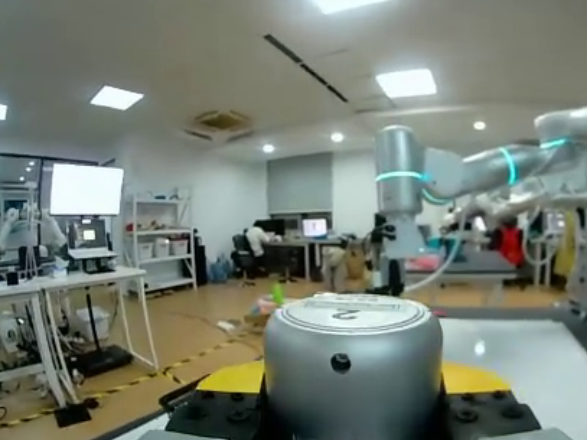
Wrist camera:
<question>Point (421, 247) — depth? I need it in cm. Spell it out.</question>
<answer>fifty-seven centimetres</answer>
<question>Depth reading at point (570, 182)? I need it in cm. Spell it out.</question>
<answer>one hundred fifty-three centimetres</answer>
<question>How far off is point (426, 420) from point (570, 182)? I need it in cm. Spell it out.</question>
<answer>two hundred forty-five centimetres</answer>
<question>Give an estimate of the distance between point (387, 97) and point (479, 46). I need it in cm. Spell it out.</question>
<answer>one hundred fifty-one centimetres</answer>
